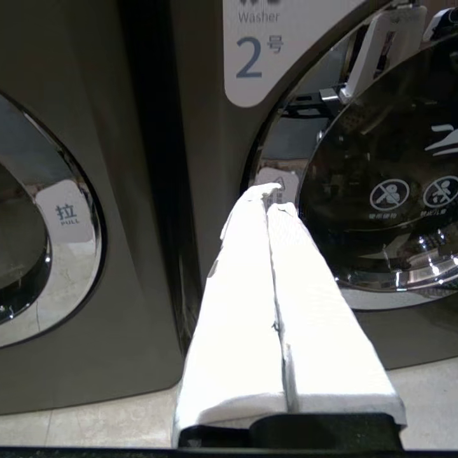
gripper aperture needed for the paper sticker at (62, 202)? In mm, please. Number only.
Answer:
61
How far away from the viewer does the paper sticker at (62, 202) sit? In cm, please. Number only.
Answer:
52.2
